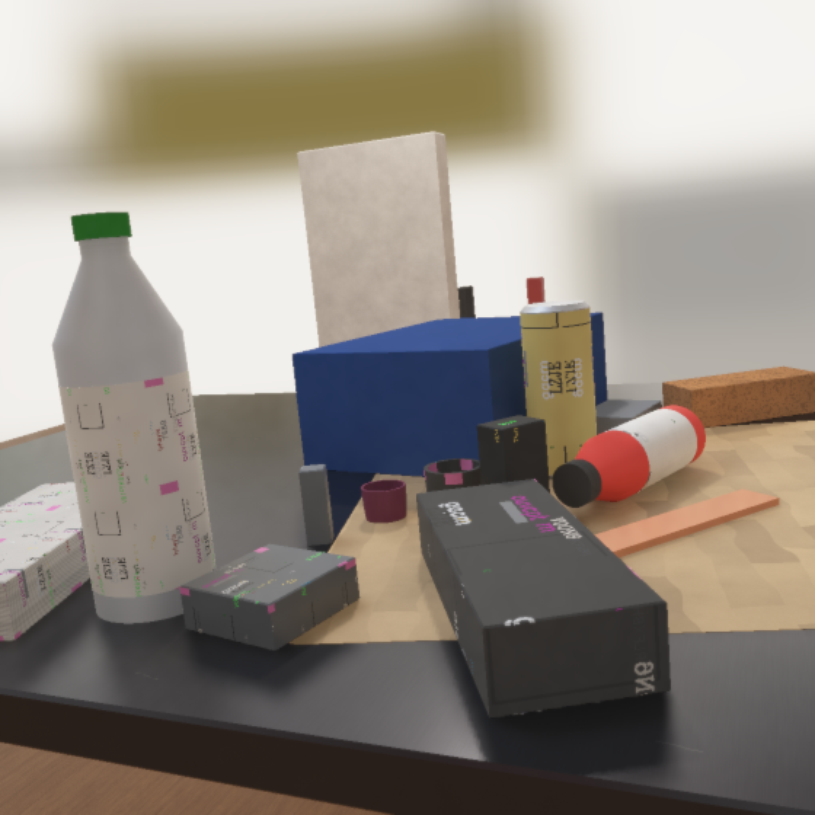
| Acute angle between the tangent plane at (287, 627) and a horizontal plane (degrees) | 90 |
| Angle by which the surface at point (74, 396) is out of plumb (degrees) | 0 |
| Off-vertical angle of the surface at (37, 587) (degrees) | 0 |
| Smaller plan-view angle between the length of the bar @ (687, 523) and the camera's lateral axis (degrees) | 29 |
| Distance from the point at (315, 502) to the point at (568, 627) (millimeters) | 257 |
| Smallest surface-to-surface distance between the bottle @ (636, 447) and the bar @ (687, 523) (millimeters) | 30 |
